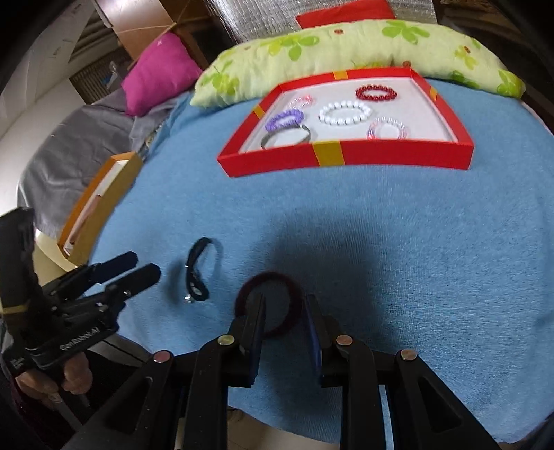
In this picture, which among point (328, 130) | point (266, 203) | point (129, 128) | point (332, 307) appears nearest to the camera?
point (332, 307)

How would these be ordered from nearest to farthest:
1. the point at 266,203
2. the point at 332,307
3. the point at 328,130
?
the point at 332,307, the point at 266,203, the point at 328,130

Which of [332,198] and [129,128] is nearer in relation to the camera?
[332,198]

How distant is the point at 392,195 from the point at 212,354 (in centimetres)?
16.2

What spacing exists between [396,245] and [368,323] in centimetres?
5.6

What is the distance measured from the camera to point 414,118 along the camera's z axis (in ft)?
0.604

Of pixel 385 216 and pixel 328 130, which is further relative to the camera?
pixel 328 130

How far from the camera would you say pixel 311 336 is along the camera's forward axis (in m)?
0.086

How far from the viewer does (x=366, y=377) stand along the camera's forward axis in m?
0.056

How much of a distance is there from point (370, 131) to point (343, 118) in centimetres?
3.8

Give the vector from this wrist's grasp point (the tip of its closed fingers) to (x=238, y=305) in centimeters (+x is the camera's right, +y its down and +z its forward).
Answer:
(-3.3, 1.0, 2.8)

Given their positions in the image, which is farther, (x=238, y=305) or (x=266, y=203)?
(x=266, y=203)

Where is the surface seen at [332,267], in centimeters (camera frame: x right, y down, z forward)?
(3.5, 1.6, 14.2)

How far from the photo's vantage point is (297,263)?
154 millimetres

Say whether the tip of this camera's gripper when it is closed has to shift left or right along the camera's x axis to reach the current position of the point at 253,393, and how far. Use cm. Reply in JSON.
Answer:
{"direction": "left", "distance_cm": 2.0}

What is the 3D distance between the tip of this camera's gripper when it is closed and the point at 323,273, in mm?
35

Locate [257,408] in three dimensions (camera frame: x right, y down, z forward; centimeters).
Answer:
(-1.7, 11.6, 11.7)

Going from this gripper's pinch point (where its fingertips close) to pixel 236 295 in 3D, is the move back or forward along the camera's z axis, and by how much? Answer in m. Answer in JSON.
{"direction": "forward", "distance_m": 0.033}

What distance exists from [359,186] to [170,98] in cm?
90.5

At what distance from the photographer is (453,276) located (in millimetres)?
103

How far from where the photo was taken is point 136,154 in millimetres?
476

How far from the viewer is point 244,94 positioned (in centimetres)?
40.2

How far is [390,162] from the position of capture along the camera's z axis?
0.163m

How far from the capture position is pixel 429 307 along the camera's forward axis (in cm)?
10.3

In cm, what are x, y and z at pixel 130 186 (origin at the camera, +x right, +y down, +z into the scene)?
(-40.9, -15.7, 46.1)

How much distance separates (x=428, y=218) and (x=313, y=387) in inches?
5.53

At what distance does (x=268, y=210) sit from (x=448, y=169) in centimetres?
17.5
